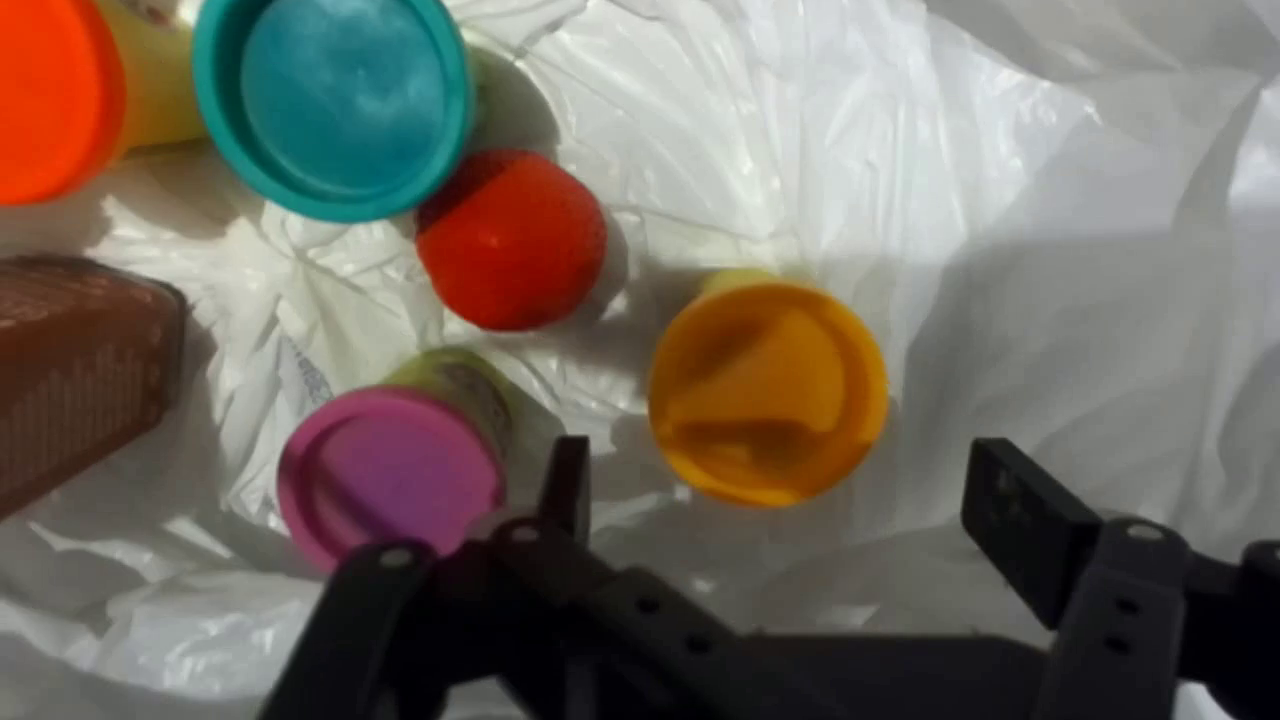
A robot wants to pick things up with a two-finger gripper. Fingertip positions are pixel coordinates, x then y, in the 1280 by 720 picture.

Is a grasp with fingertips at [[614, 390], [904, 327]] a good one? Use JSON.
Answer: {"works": true}

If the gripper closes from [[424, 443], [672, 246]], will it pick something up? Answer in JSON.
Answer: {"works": false, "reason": "slips"}

